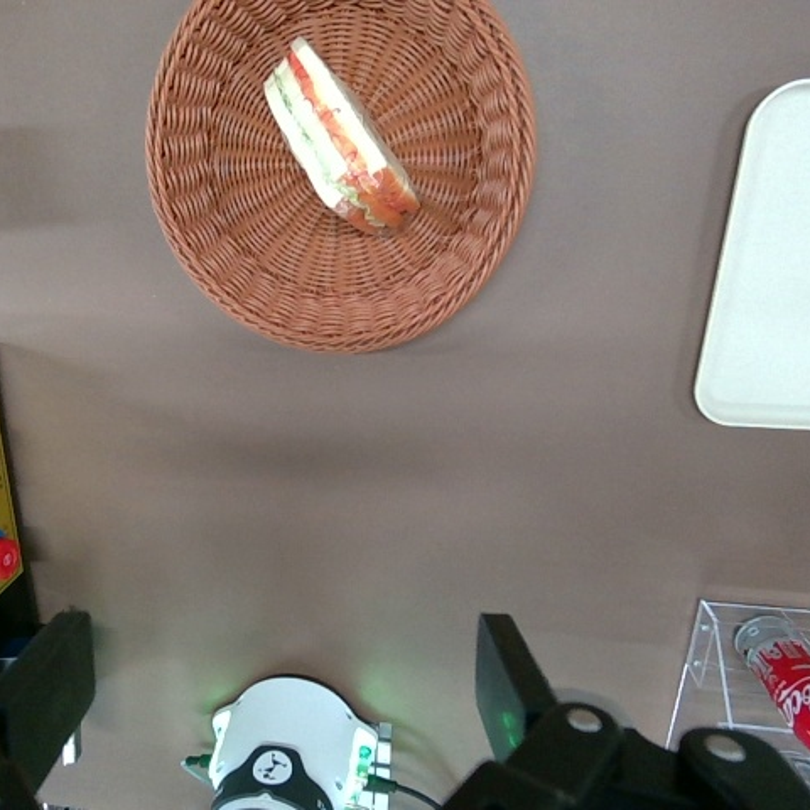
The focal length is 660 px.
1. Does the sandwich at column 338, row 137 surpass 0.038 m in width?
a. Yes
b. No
a. Yes
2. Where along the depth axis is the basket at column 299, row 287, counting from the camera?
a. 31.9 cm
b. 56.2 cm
b. 56.2 cm
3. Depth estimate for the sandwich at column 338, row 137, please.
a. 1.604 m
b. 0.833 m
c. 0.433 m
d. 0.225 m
c. 0.433 m
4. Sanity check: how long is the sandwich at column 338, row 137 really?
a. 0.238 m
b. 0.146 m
b. 0.146 m
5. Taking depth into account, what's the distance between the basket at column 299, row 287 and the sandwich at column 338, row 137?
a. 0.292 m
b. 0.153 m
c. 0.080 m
b. 0.153 m
